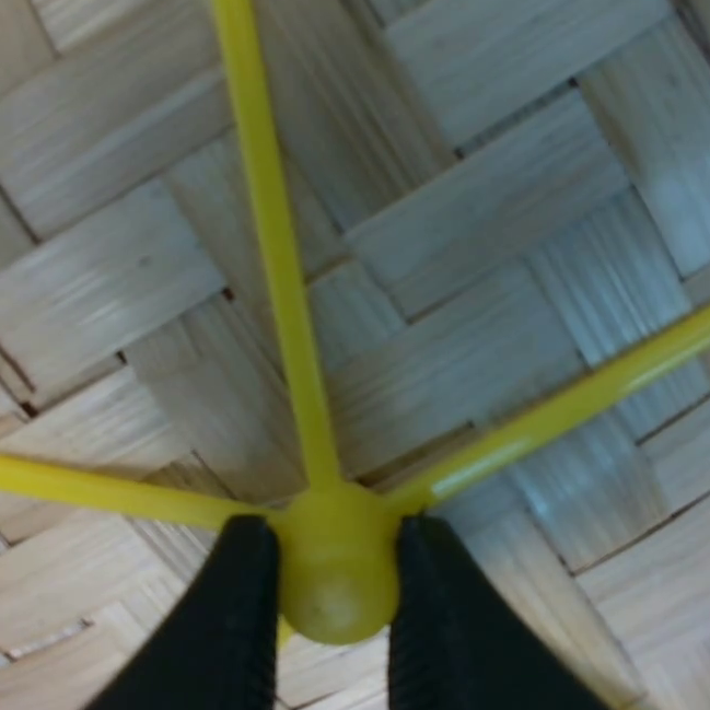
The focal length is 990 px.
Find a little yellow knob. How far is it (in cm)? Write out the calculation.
Location: (337, 526)
Edges: (334, 487), (346, 644)
Size in the image = √((346 - 334)² + (644 - 487)²) = 157 px
Physical size ≈ 1.8 cm
Distance from the camera = focal length · physical size / size in the image = 990 · 1.8 / 157 = 11.4 cm
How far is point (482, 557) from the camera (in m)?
0.127
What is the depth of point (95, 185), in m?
0.110
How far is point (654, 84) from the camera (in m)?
0.109
